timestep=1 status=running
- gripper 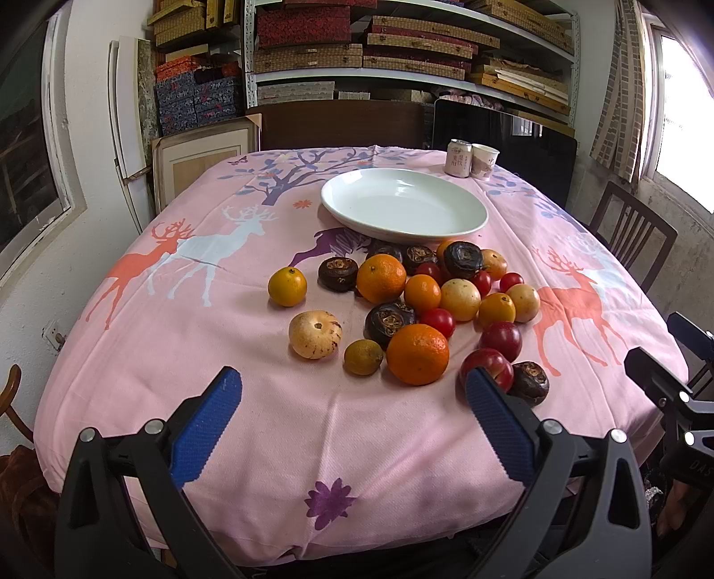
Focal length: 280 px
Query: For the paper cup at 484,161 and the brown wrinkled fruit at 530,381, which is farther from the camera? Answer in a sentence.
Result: The paper cup is the more distant one.
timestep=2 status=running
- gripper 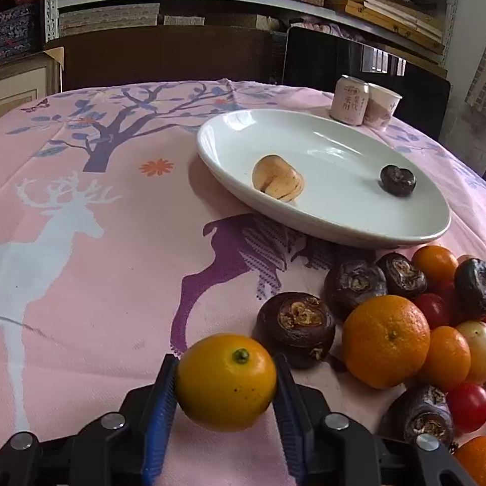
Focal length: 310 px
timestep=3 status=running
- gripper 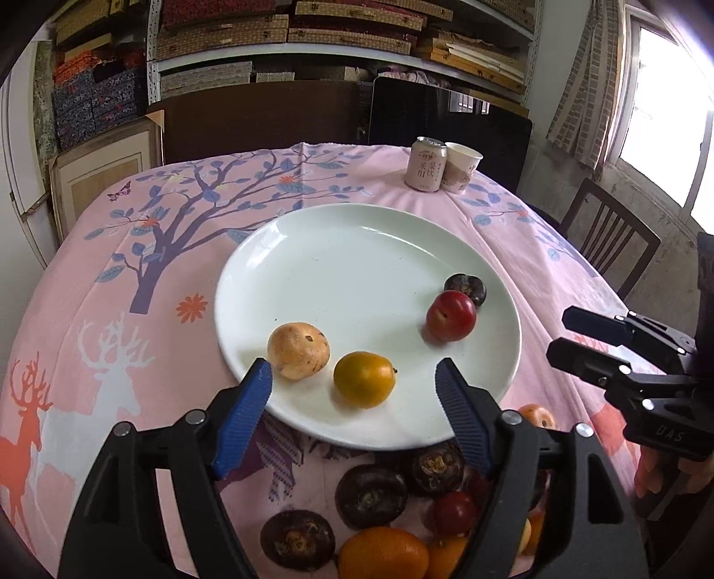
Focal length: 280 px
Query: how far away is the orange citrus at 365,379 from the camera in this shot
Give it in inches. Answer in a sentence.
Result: Its depth is about 6.1 in.
